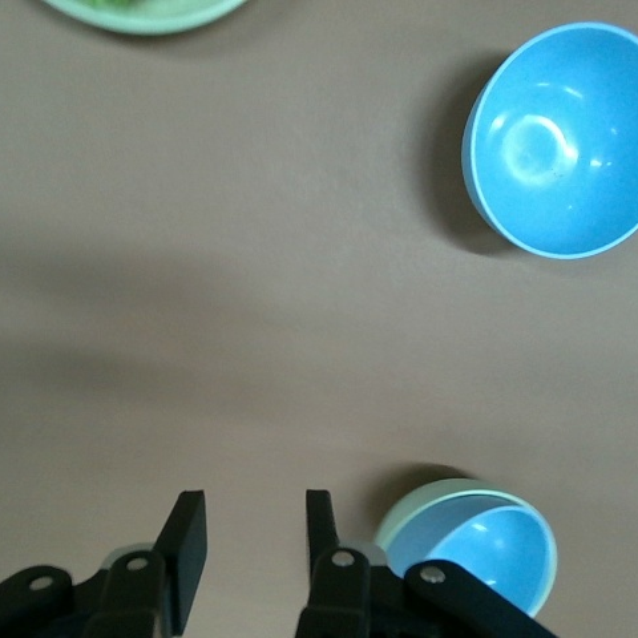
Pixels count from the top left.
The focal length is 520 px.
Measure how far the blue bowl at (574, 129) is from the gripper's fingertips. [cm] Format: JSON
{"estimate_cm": 32.8}
